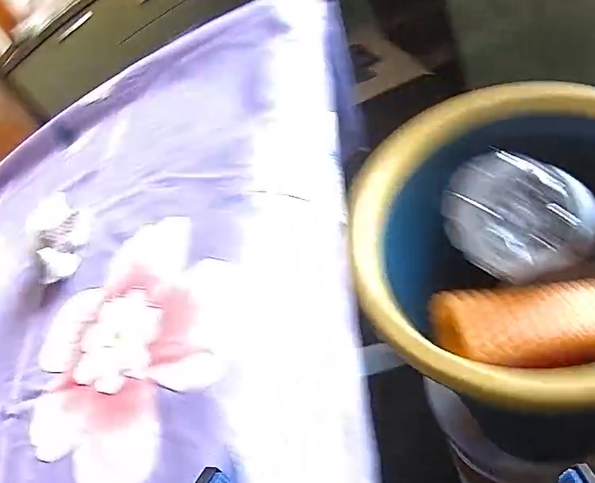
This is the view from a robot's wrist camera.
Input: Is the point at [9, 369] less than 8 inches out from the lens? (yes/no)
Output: No
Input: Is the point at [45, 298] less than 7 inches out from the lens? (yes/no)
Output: No
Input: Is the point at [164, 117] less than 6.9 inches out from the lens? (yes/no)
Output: No
